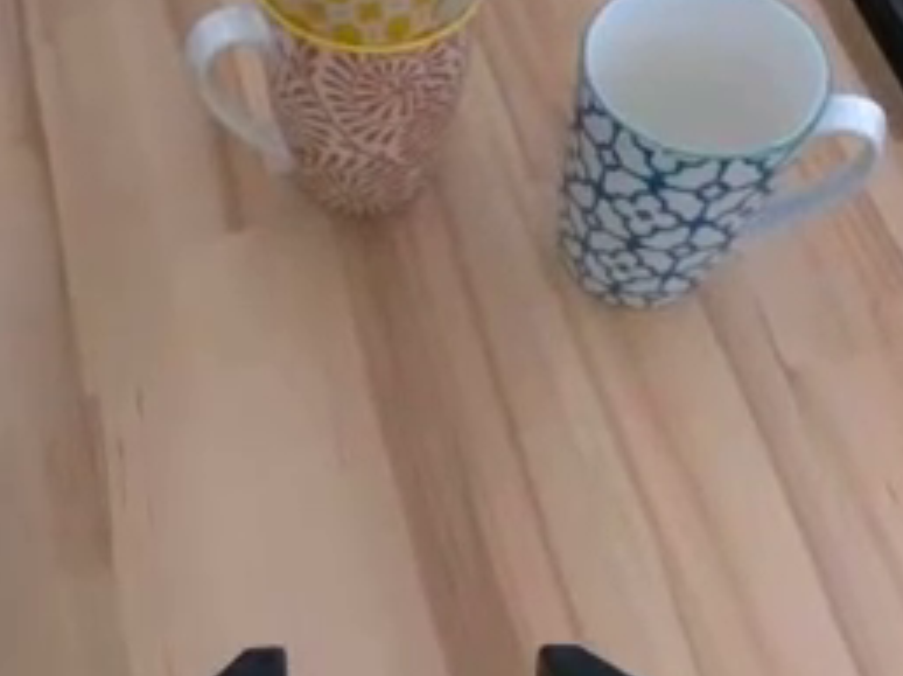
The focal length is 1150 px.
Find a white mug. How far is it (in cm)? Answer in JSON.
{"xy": [701, 89], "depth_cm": 41.1}
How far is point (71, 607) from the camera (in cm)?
42.5
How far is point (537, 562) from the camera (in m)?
0.432
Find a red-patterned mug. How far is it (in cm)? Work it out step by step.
Pixel: (351, 131)
Edge pixels: (208, 103), (453, 115)
Size in the image = sqrt((453 - 208)**2 + (115 - 103)**2) = 245 px
Real size ~ 9.5 cm
Distance = focal length * real size / size in the image = 1150 * 9.5 / 245 = 44.6 cm
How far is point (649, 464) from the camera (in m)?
0.449
